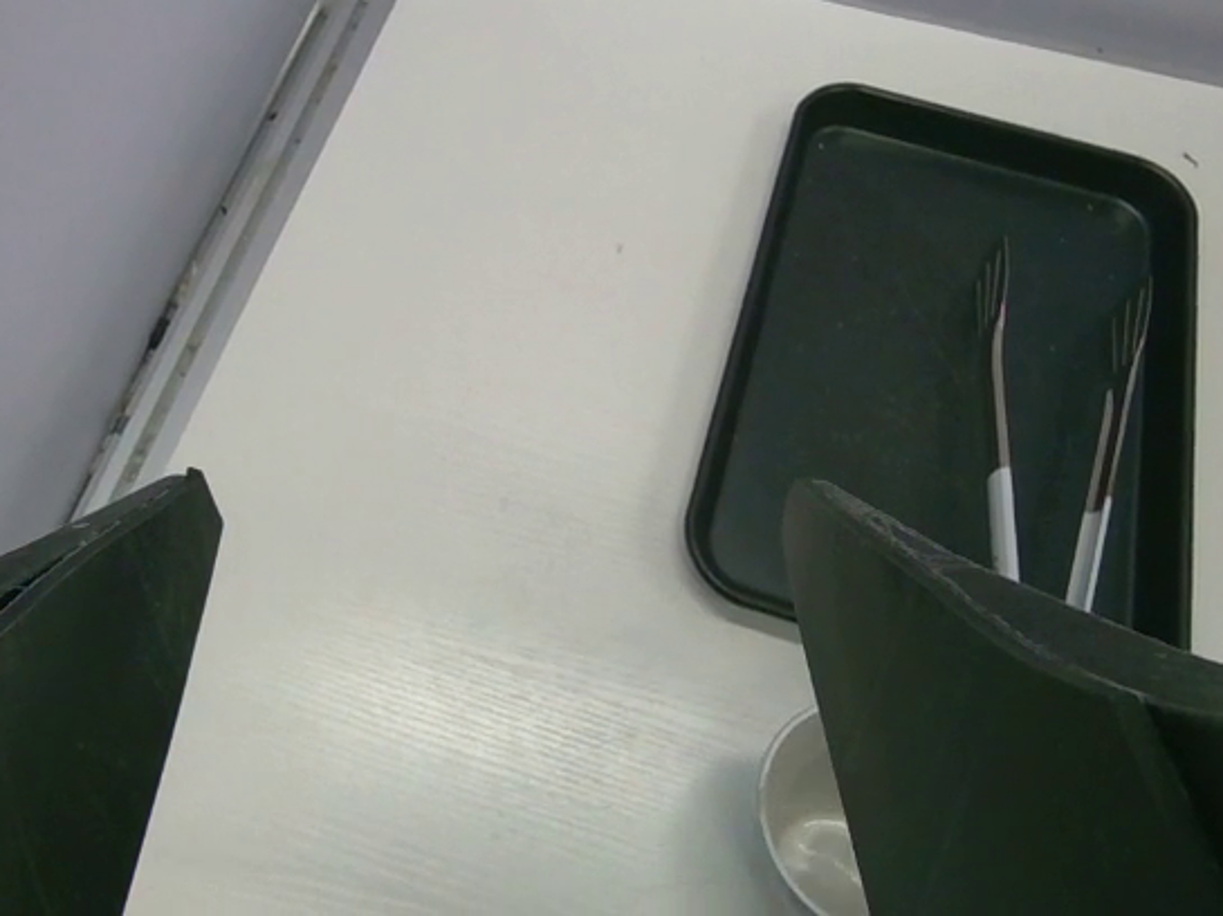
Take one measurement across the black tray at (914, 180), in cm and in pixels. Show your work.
True size ≈ 24.6 cm
Opposite edges: (732, 344), (1193, 379)
Size in pixels = √((1193 − 732)² + (379 − 344)²) = 462 px
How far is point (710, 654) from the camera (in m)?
0.465
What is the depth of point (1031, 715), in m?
0.077
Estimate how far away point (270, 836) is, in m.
0.425
